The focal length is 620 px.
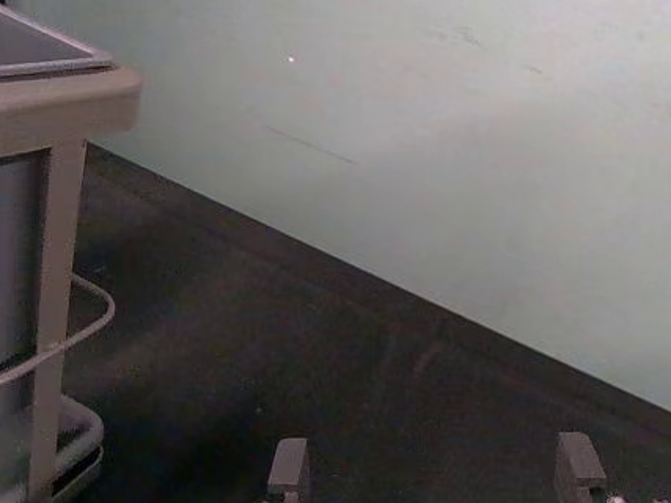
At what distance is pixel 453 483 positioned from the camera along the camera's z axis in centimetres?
29.2

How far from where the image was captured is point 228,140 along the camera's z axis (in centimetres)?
79.4

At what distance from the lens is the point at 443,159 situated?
0.69 m

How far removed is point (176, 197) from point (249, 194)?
0.37 metres

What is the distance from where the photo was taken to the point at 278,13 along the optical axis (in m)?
0.70

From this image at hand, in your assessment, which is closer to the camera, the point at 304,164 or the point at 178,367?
the point at 178,367

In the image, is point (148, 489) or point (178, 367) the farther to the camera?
point (178, 367)

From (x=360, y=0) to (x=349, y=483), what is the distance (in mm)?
534

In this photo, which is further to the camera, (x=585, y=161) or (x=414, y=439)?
(x=585, y=161)

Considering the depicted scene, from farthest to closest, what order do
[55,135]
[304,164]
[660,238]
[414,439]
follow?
[304,164], [660,238], [414,439], [55,135]

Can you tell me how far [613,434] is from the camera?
0.35m

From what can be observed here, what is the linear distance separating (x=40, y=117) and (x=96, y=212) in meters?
0.28

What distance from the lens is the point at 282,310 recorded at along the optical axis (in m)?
0.38

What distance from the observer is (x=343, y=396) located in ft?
1.07

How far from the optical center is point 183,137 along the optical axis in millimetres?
819

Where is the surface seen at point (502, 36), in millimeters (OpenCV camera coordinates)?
(172, -222, 617)

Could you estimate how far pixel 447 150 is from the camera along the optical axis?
27.03 inches

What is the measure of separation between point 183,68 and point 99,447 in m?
0.62

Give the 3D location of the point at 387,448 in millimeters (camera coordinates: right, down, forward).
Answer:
(26, 95, 302)

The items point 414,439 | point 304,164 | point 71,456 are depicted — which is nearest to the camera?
point 71,456

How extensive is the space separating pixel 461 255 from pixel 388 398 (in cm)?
42.2

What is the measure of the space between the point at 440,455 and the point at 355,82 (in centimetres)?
49.1

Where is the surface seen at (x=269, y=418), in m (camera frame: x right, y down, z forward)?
(-0.031, 0.079, 0.300)
